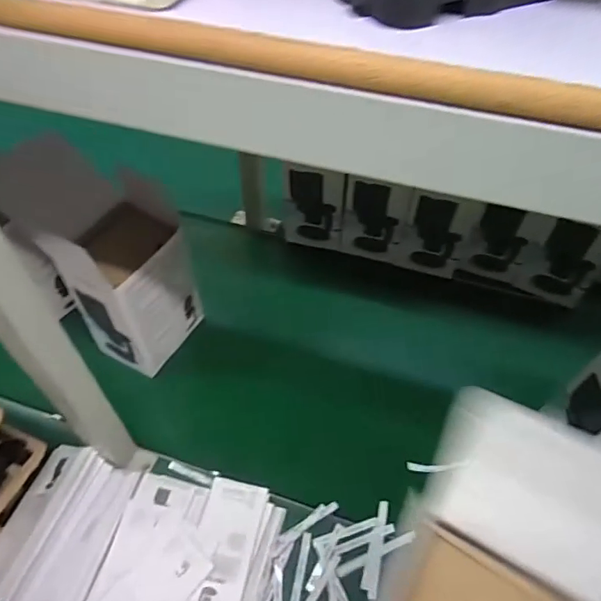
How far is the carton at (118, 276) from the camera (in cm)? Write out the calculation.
Endpoints: (37, 231), (203, 318)
Physical span ≈ 29.7 cm
Span in pixels = √((203 - 37)² + (318 - 231)²) = 187 px
Focal length ≈ 470 px
Depth = focal length · physical span / span in pixels = 470 · 29.7 / 187 = 74.6 cm
